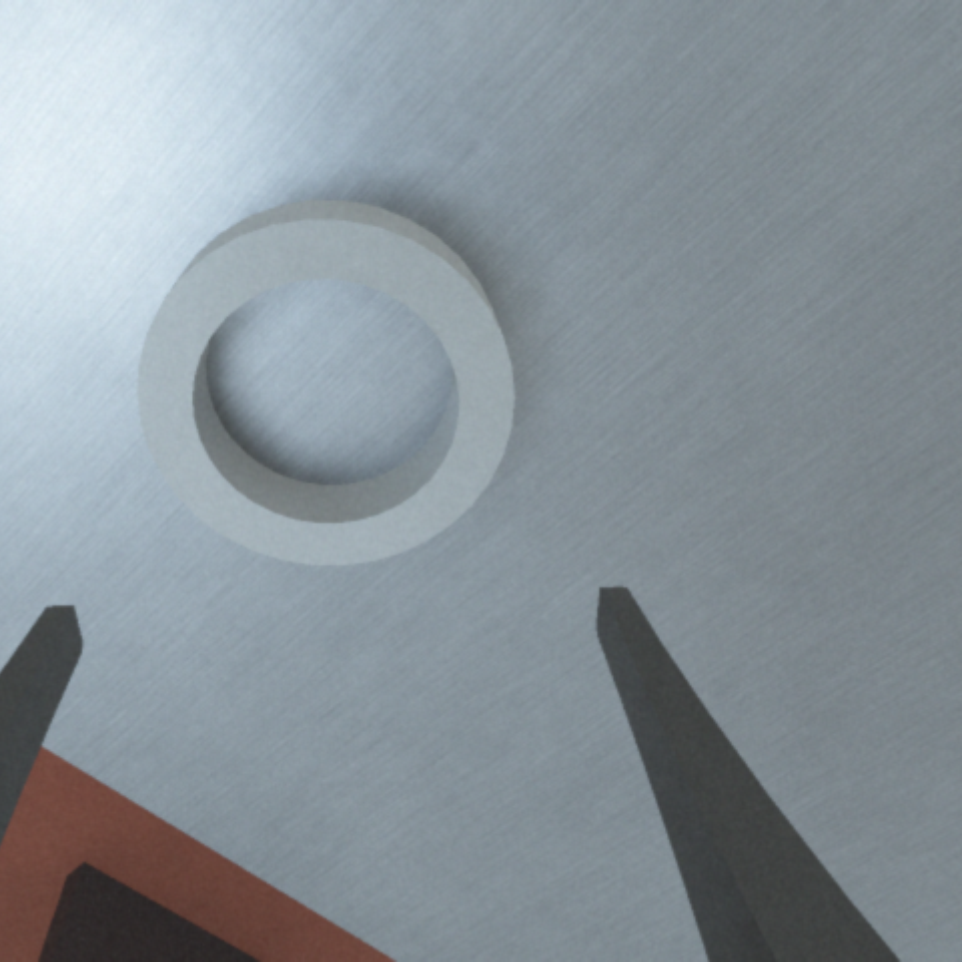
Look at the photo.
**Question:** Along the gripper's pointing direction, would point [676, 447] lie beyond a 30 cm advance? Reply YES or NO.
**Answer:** NO

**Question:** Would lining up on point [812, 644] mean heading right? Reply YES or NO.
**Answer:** YES

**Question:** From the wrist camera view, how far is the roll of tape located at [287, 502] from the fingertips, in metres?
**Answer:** Approximately 0.114 m

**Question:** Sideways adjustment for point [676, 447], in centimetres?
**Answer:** 10.5 cm to the right

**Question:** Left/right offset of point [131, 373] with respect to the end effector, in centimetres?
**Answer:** 6.7 cm to the left

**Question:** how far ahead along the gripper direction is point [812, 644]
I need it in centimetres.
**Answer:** Approximately 12.4 cm

